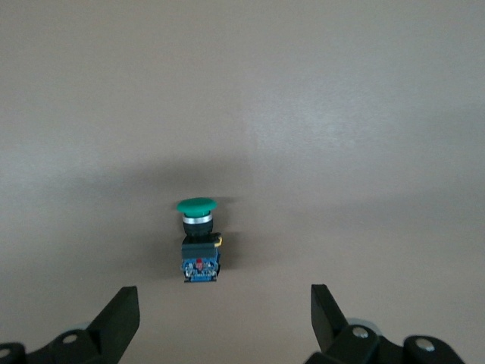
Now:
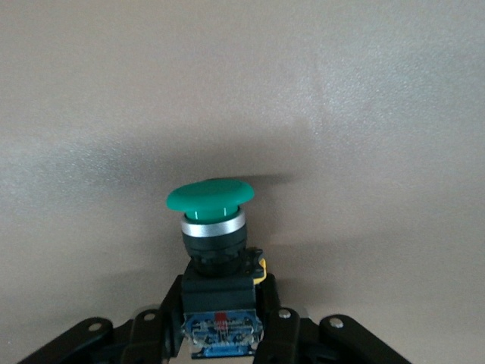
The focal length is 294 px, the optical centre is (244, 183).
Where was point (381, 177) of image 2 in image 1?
[282, 201]
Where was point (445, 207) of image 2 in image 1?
[311, 218]
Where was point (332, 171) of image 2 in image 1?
[258, 196]
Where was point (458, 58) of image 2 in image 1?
[317, 149]
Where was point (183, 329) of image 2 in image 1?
[181, 267]
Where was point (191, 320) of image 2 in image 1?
[185, 262]
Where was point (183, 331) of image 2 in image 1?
[181, 268]
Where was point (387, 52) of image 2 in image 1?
[286, 143]
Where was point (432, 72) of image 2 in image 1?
[306, 154]
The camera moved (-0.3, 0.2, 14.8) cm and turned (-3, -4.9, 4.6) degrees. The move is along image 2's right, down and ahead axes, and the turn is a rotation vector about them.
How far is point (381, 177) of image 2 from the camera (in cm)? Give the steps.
In image 1: (282, 201)
Lens distortion: small
With the camera's turn undone = (282, 201) rotated by (3, 4.9, -4.6) degrees = (309, 182)
Parallax in x = 309 − 381 = -72 px
Pixels from centre = 309 − 244 = 65 px
Depth = (focal length × move right − pixels from centre × move ahead) ÷ parallax = (294 × (-0.3) − 65 × 14.8) ÷ (-72) = (-88.2 − 962) ÷ (-72) = -1050.2 ÷ (-72) = 14.6 cm
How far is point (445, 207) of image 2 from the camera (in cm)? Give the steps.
In image 1: (311, 218)
Lens distortion: small
With the camera's turn undone = (311, 218) rotated by (3, 4.9, -4.6) degrees = (340, 197)
Parallax in x = 340 − 445 = -105 px
Pixels from centre = 340 − 244 = 96 px
Depth = (focal length × move right − pixels from centre × move ahead) ÷ parallax = (294 × (-0.3) − 96 × 14.8) ÷ (-105) = (-88.2 − 1420.8) ÷ (-105) = -1509 ÷ (-105) = 14.4 cm
